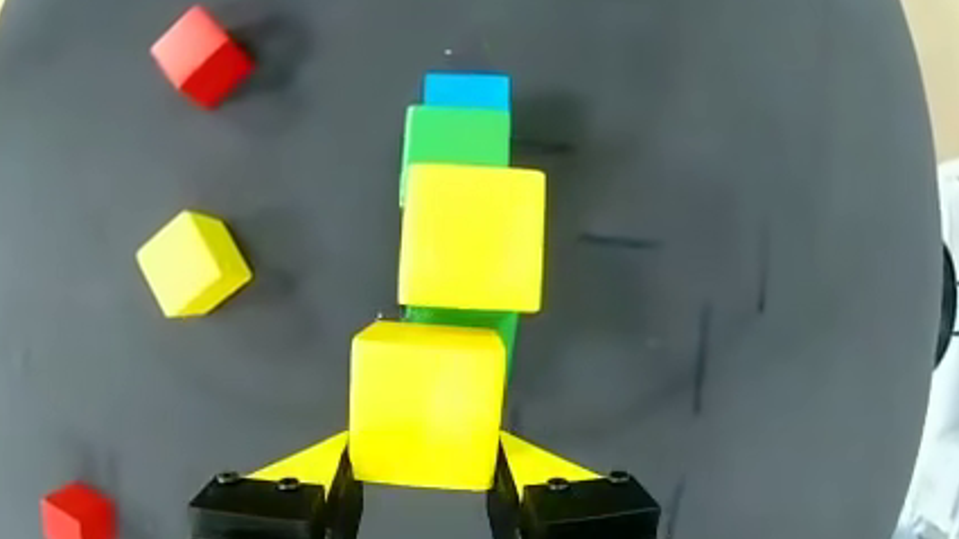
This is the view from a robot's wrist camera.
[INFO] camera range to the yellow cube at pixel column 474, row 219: 4 inches
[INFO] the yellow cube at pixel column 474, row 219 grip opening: 1 inch
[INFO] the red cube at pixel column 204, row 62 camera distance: 7 inches
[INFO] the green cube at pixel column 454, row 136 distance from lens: 5 inches
